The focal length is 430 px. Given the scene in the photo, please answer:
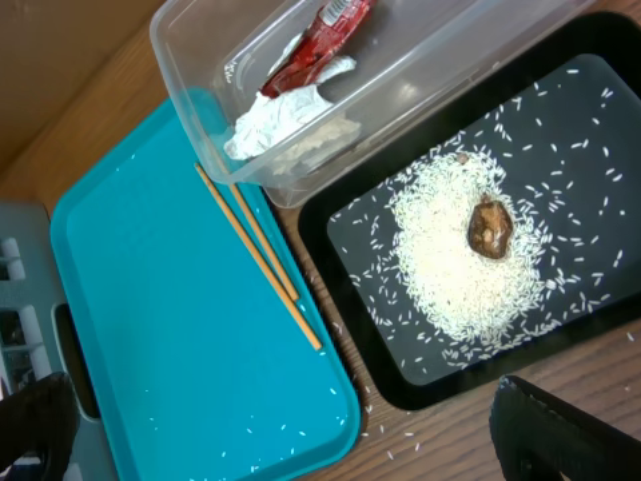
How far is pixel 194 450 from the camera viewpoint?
1.440 ft

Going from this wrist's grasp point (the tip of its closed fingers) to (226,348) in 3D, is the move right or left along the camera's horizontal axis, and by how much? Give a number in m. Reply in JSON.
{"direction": "left", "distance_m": 0.087}

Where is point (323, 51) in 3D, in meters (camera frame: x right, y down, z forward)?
(0.002, -0.165, 0.377)

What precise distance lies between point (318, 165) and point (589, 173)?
20.9cm

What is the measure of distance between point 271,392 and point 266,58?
1.098ft

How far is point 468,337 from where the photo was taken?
0.347 m

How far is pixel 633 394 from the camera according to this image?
306 millimetres

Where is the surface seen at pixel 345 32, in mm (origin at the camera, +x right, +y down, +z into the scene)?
(20, -178, 372)

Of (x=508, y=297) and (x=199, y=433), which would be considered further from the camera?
(x=199, y=433)

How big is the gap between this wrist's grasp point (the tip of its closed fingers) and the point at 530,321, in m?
0.288

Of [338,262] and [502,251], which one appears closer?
[502,251]

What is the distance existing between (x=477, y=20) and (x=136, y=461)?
532mm

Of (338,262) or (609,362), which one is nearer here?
(609,362)

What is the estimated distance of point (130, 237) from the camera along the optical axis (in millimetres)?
501

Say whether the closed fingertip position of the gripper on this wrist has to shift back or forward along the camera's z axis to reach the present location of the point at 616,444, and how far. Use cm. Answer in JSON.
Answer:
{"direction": "back", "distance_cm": 2.7}

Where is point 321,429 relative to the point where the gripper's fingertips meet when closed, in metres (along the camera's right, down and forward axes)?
(0.009, 0.134, 0.293)

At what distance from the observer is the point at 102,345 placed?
504 millimetres

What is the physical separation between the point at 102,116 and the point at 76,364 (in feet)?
1.033

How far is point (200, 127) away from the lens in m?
0.349

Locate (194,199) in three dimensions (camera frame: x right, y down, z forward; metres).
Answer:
(-0.139, -0.045, 0.467)

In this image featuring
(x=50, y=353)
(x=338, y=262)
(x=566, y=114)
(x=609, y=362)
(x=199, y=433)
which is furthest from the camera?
(x=50, y=353)

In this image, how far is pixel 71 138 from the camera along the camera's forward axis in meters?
0.566

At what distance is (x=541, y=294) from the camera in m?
0.331

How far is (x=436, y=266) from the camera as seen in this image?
36.1cm

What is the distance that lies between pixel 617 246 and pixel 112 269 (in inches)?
19.60

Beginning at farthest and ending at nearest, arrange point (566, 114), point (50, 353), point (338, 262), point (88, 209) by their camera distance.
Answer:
point (88, 209), point (50, 353), point (338, 262), point (566, 114)

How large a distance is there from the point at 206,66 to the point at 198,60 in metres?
0.017
